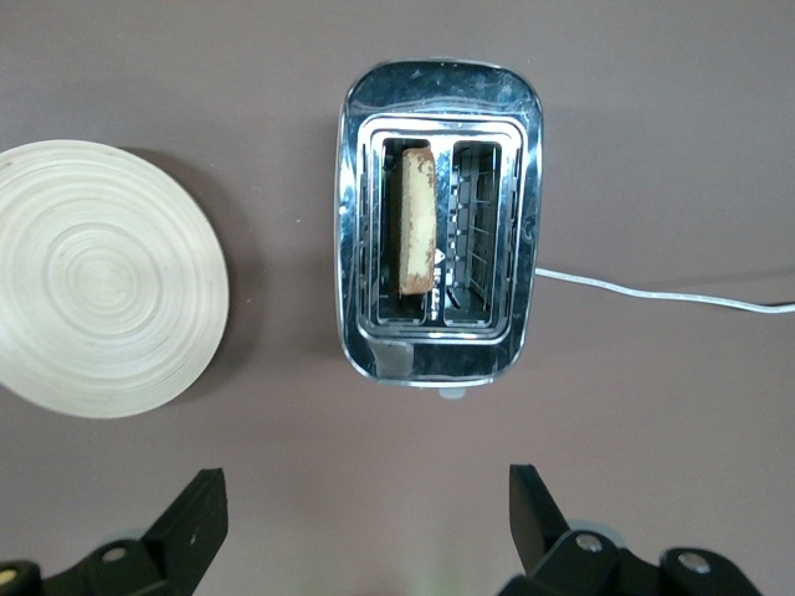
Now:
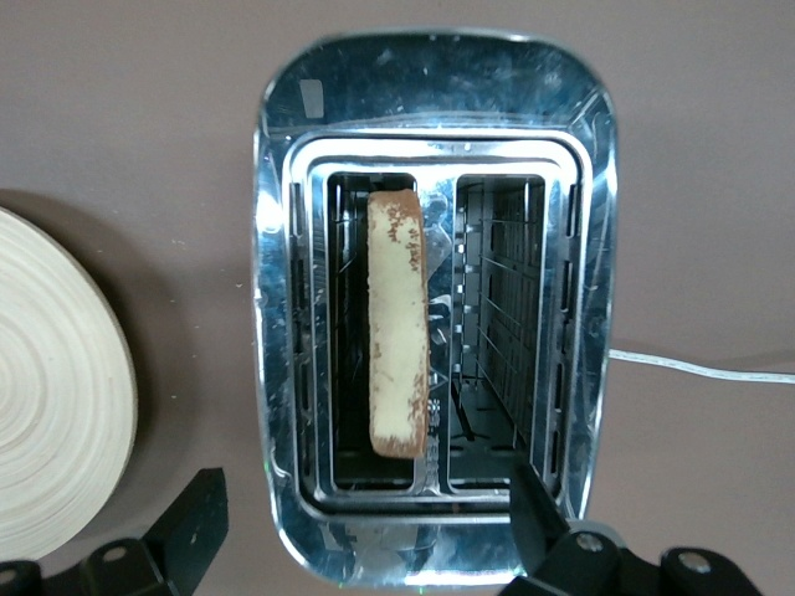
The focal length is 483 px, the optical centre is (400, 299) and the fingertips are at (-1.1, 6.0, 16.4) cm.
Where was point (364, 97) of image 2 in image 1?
[404, 96]
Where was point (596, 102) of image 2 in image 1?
[531, 102]
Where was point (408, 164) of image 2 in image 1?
[426, 134]
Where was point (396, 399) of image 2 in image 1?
[419, 251]
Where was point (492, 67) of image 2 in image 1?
[474, 81]
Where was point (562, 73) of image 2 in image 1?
[512, 86]
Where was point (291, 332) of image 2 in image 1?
[358, 227]
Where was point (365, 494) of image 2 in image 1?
[396, 325]
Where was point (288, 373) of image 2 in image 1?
[356, 250]
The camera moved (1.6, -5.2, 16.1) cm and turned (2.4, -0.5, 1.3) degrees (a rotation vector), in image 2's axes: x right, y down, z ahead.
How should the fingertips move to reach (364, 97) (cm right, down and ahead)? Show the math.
In image 1: (404, 96)
Lens distortion: small
Corrected for the turn = (404, 96) rotated by (-2.4, 0.5, -1.3) degrees = (404, 119)
Disparity in x = 404 - 364 = 40 px
Pixels from centre = 404 - 400 = 4 px
Depth = (focal length * move right - pixels from centre * move ahead) / disparity = (483 * 1.6 - 4 * 16.1) / 40 = (772.8 - 64.4) / 40 = 708.4 / 40 = 17.7 cm
Right of the camera = (x - centre x) * depth / focal length = (364 - 400) * 17.7 / 483 = -1.3 cm
Down from the camera = (y - centre y) * depth / focal length = (97 - 299) * 17.7 / 483 = -7.4 cm
Offset = (right, down, depth) - fingertips = (-1.3, -7.4, 17.7) - (-1.1, 6.0, 16.4) = (-0.2, -13.4, 1.3) cm
Between the fingers? no
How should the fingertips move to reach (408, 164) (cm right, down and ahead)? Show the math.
In image 1: (426, 134)
Lens distortion: small
Corrected for the turn = (426, 134) rotated by (-2.4, 0.5, -1.3) degrees = (426, 156)
Disparity in x = 426 - 408 = 18 px
Pixels from centre = 426 - 400 = 26 px
Depth = (focal length * move right - pixels from centre * move ahead) / disparity = (483 * 1.6 - 26 * 16.1) / 18 = (772.8 - 418.6) / 18 = 354.2 / 18 = 19.7 cm
Right of the camera = (x - centre x) * depth / focal length = (408 - 400) * 19.7 / 483 = 0.3 cm
Down from the camera = (y - centre y) * depth / focal length = (164 - 299) * 19.7 / 483 = -5.5 cm
Offset = (right, down, depth) - fingertips = (0.3, -5.5, 19.7) - (-1.1, 6.0, 16.4) = (1.4, -11.5, 3.3) cm
Between the fingers? no
